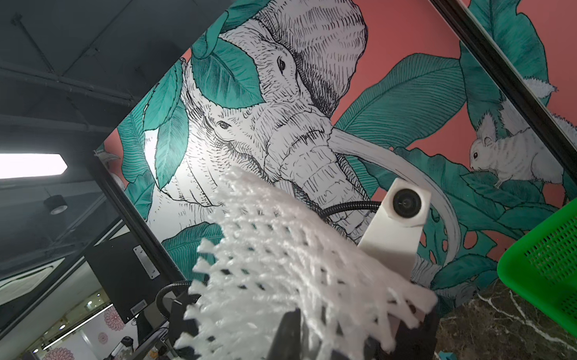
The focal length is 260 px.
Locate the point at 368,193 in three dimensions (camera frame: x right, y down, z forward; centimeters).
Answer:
(21.5, 3.1, 68.9)

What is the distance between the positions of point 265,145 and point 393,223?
545mm

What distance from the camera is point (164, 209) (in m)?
0.82

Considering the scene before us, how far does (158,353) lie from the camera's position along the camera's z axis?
90mm

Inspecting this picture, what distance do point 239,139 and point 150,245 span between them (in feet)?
1.30

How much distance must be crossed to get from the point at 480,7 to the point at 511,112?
0.807ft

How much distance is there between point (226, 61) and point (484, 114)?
0.68 m

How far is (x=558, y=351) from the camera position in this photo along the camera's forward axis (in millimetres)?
398

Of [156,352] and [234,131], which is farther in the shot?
[234,131]

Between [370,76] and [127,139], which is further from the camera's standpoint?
[127,139]

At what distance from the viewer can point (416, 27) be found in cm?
62.0

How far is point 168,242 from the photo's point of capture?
0.83 meters

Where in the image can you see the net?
(281, 269)

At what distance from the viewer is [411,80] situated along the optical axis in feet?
2.08

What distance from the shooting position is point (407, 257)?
0.696ft

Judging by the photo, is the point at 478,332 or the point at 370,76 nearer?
the point at 478,332

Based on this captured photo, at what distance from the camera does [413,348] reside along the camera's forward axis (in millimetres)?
193

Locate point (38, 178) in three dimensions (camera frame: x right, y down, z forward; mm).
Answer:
(-591, -6, 671)
